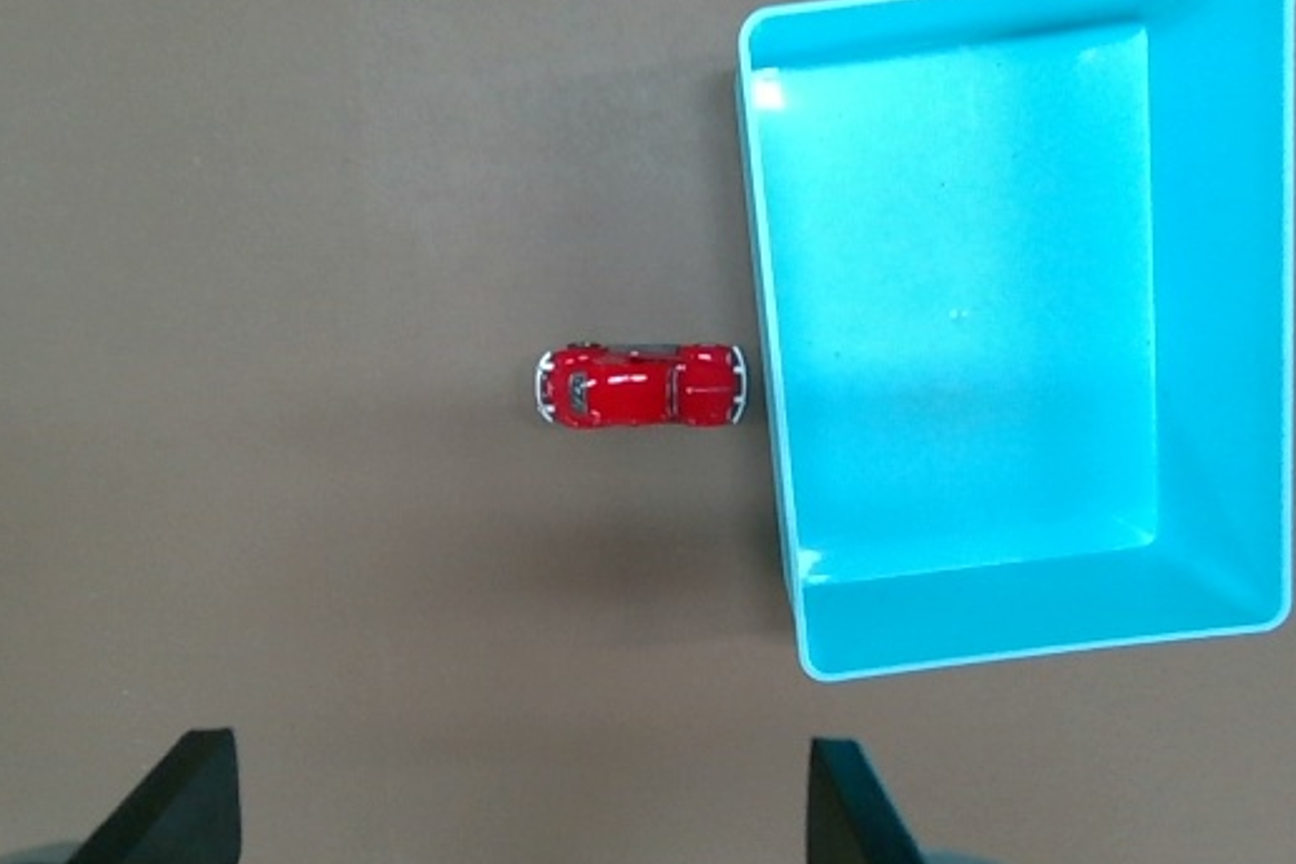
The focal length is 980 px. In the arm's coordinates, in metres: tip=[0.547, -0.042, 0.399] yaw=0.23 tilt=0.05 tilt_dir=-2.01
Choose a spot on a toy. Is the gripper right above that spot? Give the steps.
Toy: pixel (594, 385)
Where the gripper would land: (592, 413)
Error right in the picture: about 0.002 m
Error up in the picture: about 0.016 m
Picture right, in the arm's axes = (cos(yaw), sin(yaw)) = (cos(0.23), sin(0.23)) = (0.974, 0.228)
Picture up, in the arm's axes = (-sin(yaw), cos(yaw)) = (-0.228, 0.974)
Move = error right * picture right + error up * picture up = 0.002 * (0.974, 0.228) + 0.016 * (-0.228, 0.974) = (-0.002, 0.016) m
New position = tip + move = (0.547, -0.042) + (-0.002, 0.016) = (0.545, -0.026) m
Length of the move = sqrt((-0.002)^2 + 0.016^2) = 0.016 m
Lined up (within 0.02 m)? 0.016 < 0.02, so yes
